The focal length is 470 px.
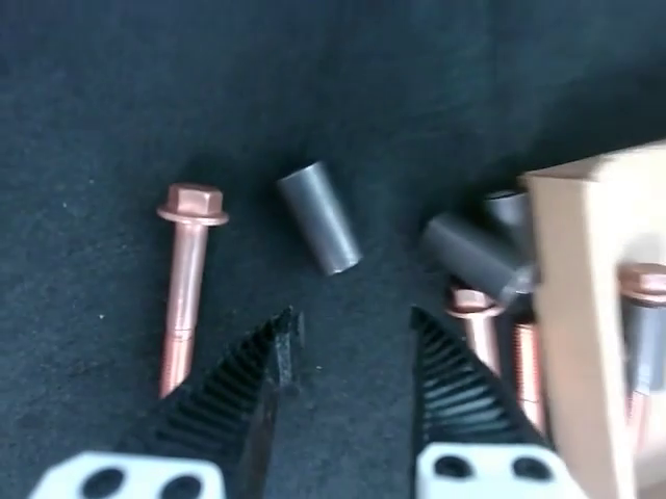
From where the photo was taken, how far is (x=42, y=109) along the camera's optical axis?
14.3 cm

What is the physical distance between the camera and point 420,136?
16.3cm

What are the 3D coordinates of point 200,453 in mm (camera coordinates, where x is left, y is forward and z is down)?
(25, 81, 35)

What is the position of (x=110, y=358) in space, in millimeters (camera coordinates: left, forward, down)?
(80, 161, 37)

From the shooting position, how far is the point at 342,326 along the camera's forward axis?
17.1 cm

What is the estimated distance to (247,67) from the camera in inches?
5.90

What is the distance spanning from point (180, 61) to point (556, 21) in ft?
0.416

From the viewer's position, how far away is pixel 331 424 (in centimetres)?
17.8

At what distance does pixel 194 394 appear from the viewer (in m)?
0.095

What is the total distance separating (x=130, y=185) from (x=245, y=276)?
47mm

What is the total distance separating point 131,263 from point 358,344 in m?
0.084

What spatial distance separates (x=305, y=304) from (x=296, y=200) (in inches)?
1.55

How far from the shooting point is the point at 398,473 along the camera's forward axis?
18.7cm

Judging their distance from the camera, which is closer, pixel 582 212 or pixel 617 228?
pixel 582 212

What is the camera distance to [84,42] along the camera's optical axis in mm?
141

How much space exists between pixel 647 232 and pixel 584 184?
2.59 inches

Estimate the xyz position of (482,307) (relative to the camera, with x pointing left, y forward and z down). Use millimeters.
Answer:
(-47, 161, 20)

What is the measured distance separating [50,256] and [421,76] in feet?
0.444

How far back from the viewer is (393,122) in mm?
160
